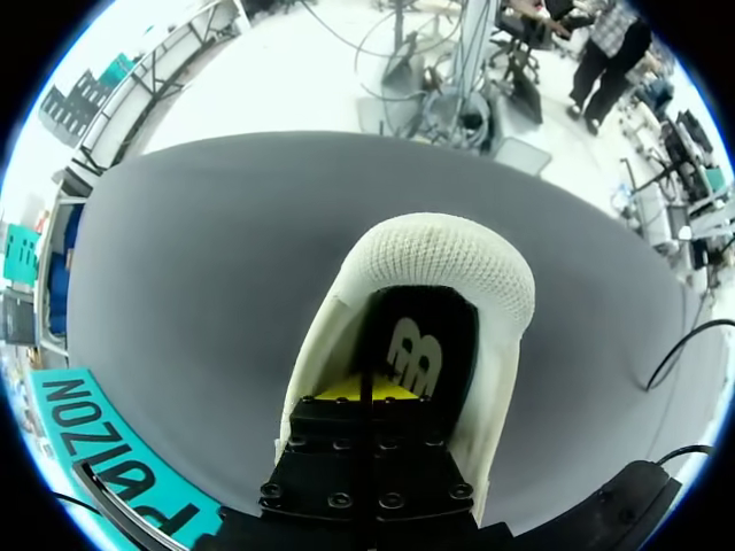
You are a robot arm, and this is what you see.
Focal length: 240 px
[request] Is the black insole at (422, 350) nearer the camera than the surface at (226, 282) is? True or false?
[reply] True
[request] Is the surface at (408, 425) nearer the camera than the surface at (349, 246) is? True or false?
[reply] True
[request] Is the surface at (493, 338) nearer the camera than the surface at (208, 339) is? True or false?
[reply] True
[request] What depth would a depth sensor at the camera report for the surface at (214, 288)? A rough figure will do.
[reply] 17 centimetres
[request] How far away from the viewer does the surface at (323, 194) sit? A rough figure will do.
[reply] 17 centimetres
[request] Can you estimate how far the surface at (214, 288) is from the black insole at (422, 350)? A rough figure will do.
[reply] 16 centimetres
